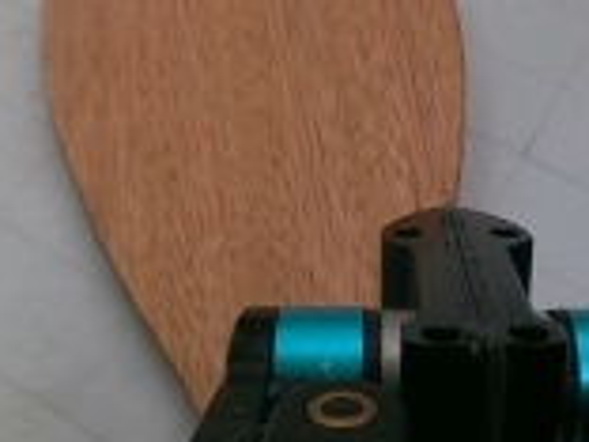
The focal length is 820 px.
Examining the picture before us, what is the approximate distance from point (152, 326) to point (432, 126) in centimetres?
5.9

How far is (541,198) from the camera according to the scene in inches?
5.59

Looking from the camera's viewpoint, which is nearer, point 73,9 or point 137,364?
point 137,364

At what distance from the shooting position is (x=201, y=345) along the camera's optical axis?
12.2 centimetres

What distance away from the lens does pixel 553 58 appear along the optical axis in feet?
0.521

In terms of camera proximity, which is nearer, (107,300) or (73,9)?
(107,300)

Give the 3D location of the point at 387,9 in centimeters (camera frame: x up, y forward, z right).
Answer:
(4.1, 15.9, 1.8)

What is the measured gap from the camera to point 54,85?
0.150 metres

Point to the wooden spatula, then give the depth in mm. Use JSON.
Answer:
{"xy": [258, 107], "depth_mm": 144}

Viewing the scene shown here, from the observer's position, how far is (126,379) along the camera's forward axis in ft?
0.411

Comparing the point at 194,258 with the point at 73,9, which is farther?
the point at 73,9

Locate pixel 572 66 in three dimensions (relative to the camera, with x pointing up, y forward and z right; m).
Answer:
(0.031, 0.158, 0.055)

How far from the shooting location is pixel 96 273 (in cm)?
13.5

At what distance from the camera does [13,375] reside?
12.6 centimetres

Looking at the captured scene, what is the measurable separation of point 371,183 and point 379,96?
2.0 cm

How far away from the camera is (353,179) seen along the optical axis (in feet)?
0.436

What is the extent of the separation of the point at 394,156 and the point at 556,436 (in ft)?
0.238
